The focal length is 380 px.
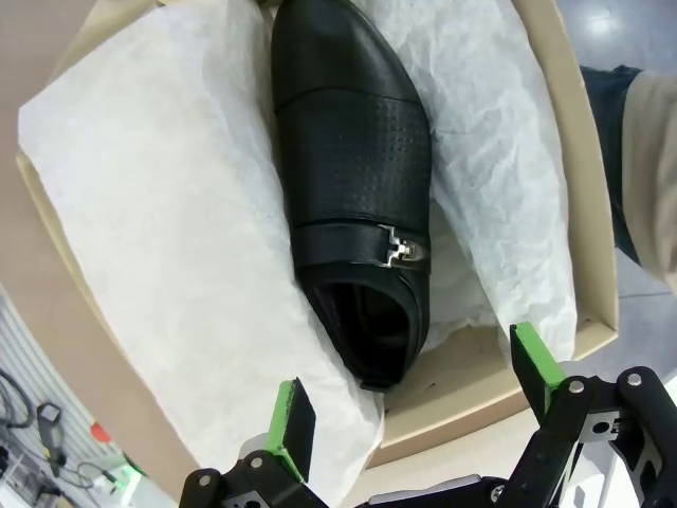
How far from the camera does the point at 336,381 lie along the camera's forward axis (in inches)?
9.67

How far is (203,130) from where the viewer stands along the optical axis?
0.181 m

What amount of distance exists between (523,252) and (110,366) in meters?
0.424

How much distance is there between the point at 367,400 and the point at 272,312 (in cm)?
9.9

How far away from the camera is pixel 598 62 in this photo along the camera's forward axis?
1019 millimetres

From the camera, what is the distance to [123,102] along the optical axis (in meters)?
0.184

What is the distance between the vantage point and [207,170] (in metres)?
0.192

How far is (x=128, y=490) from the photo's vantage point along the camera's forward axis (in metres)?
0.540

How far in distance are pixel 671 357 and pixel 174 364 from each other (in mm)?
1869

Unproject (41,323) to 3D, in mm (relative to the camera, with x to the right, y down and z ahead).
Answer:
(-351, 58, 340)

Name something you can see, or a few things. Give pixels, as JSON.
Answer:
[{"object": "tissue paper", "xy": [179, 243]}]

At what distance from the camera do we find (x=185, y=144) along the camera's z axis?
187mm

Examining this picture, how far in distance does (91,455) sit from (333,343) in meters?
0.698

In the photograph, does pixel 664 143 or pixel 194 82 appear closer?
pixel 194 82

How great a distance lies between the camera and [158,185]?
0.202m

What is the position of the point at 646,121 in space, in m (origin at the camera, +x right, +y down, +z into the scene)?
(0.351, -0.177, 0.322)

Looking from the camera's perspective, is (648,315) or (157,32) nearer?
(157,32)
